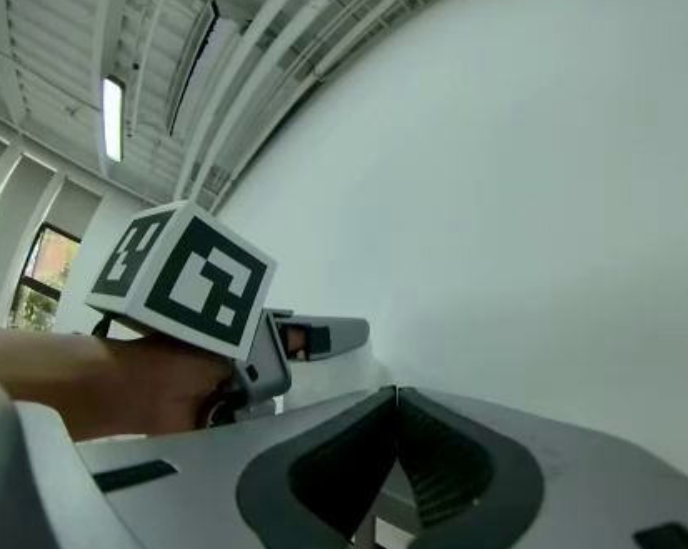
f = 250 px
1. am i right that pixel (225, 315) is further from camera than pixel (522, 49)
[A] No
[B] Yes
A
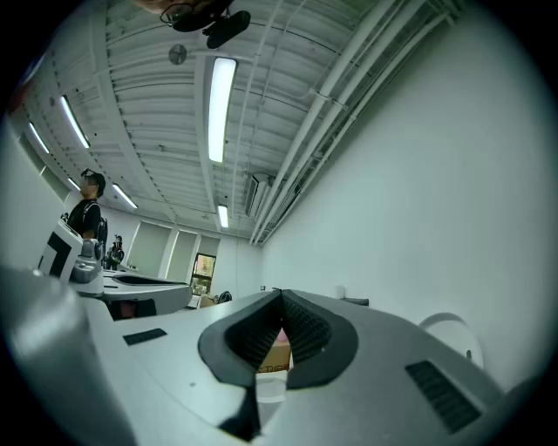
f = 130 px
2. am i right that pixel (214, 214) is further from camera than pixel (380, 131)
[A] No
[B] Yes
B
